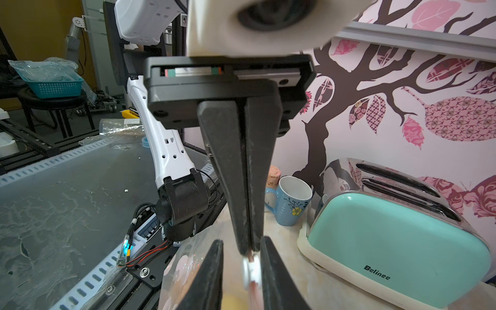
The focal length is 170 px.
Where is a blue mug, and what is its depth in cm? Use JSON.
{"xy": [295, 187], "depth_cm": 45.5}
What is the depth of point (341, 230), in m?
0.335
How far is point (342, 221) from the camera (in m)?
0.328
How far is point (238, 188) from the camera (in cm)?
9.4
